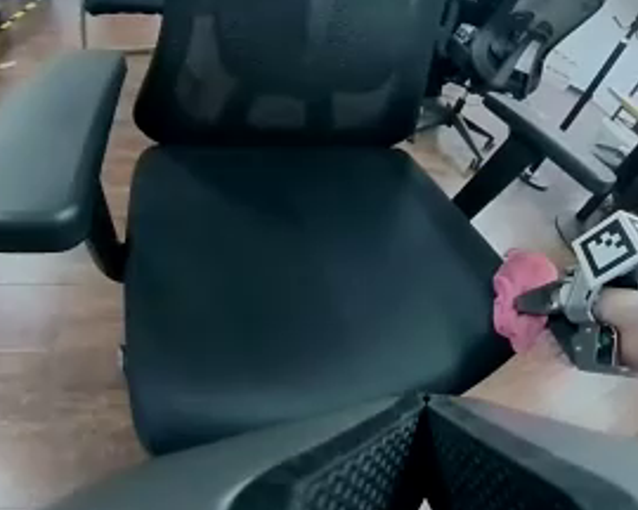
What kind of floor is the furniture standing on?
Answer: A brown, wood-look floor
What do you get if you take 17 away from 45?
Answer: 28
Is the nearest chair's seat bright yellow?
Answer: No, the nearest chair's seat is black.
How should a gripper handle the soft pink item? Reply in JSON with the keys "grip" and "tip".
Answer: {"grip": "pinch a bunched fold firmly between the fingertips", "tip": "keep loose edges from snagging on the chair while moving it"}
please estimate depth for the cloth at x=523, y=272
(Unit: centimetres)
Answer: approximately 42.5 cm
